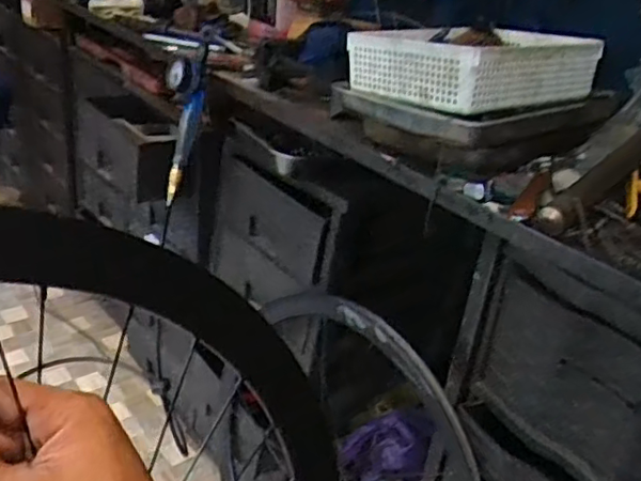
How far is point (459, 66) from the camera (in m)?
0.965
